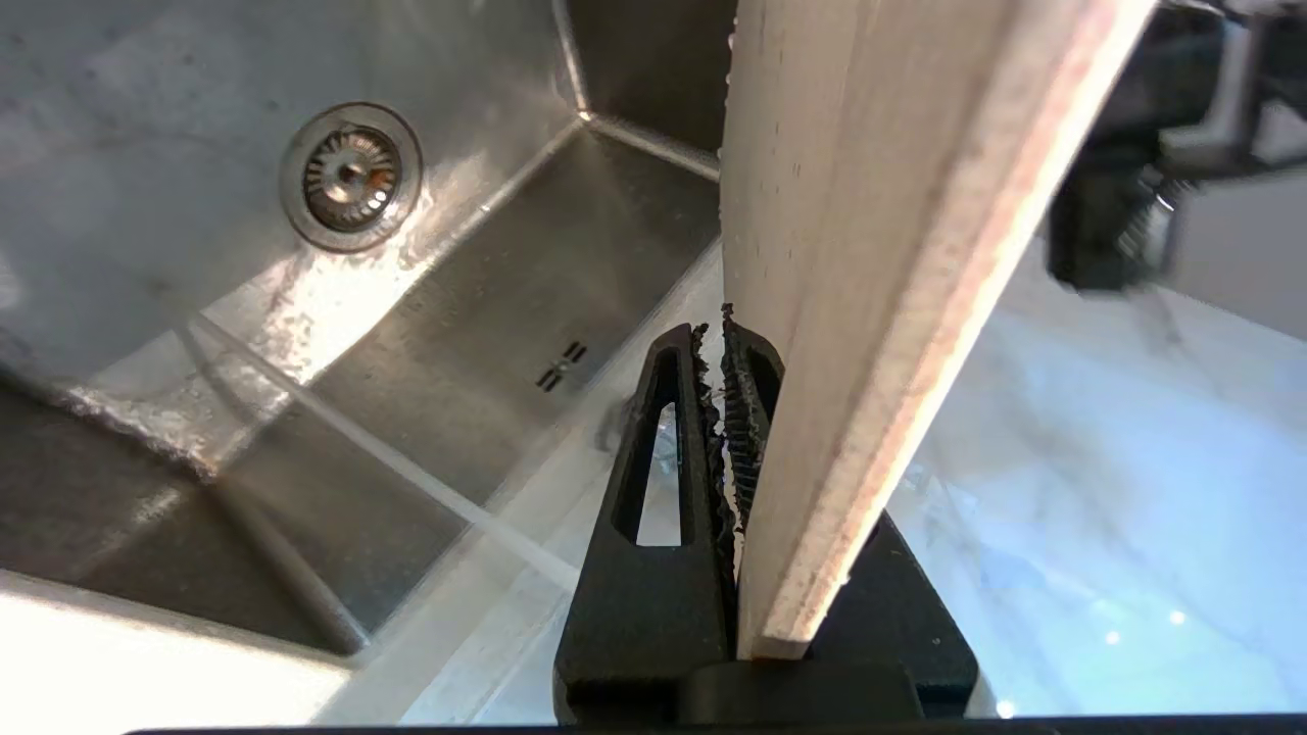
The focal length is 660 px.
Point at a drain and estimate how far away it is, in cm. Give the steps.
Pixel: (351, 164)
Edge pixels: (297, 230), (404, 124)
Span in the image = √((404 − 297)² + (230 − 124)²) = 151 px
Actual span ≈ 11.5 cm
Distance from the camera = focal length × actual span / span in the image = 660 × 11.5 / 151 = 50.3 cm
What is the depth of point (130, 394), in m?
0.44
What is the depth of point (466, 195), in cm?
59.1
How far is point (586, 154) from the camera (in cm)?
64.3
